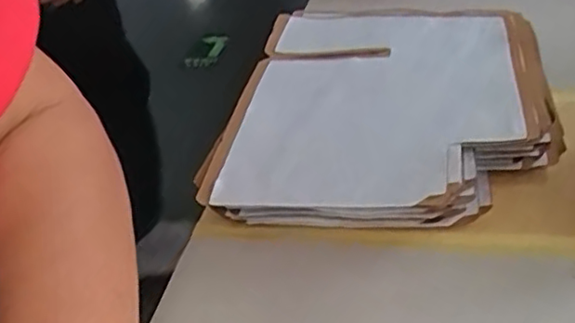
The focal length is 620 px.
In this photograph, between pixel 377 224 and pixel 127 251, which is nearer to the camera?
pixel 127 251

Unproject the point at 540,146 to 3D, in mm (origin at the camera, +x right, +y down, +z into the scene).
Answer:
(152, -10, 362)

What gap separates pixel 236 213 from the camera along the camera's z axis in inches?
14.85

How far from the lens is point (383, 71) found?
1.458ft

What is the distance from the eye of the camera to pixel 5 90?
282 millimetres

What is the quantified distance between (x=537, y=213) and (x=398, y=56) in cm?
15.7

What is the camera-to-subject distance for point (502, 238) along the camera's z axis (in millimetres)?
348

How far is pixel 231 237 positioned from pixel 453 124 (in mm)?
154

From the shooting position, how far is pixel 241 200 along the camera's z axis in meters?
0.353

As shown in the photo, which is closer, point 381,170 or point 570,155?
point 381,170

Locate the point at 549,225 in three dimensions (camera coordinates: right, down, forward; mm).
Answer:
(153, 37, 349)

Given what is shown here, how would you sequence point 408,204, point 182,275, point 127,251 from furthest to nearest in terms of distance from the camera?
point 182,275, point 408,204, point 127,251

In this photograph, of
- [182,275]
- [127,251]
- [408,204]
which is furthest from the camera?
[182,275]

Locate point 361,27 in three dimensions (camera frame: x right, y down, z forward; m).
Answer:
(0.060, -0.108, 0.503)

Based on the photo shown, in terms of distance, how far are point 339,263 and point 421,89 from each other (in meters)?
0.137

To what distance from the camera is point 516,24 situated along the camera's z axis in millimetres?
481

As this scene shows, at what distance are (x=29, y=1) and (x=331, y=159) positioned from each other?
17.9 centimetres

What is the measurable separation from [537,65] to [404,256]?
182 millimetres

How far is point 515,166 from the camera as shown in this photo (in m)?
0.387

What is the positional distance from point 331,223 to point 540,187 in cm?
13.7

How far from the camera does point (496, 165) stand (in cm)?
38.6

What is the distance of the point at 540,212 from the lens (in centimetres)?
36.1

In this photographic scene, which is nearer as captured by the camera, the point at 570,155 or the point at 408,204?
the point at 408,204
